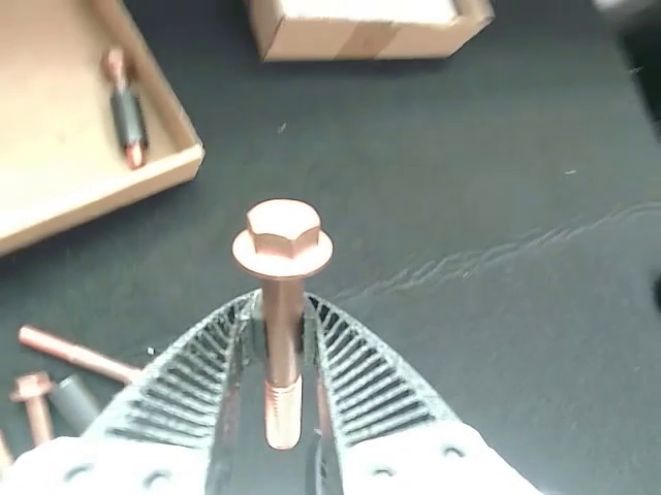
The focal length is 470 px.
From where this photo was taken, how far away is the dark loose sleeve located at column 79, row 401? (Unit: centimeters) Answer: 25.2 cm
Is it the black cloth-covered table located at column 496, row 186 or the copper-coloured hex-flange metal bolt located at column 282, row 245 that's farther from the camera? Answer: the black cloth-covered table
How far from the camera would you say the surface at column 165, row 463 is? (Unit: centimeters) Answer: 7.2 cm
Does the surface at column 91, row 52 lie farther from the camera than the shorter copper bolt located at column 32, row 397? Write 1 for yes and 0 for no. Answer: 1
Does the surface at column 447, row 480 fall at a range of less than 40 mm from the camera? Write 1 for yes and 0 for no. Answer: 0
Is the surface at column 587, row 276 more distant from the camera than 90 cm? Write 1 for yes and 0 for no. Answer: 0
